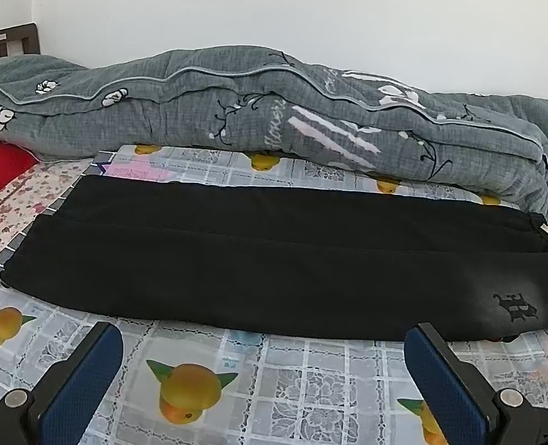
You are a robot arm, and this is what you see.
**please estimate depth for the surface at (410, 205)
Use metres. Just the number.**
0.59

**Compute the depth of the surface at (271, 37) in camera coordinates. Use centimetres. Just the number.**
82

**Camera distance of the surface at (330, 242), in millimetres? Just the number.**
482

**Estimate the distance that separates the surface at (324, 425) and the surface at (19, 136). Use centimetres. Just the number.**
79

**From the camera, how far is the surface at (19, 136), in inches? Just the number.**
23

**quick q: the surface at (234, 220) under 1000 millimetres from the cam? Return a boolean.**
true

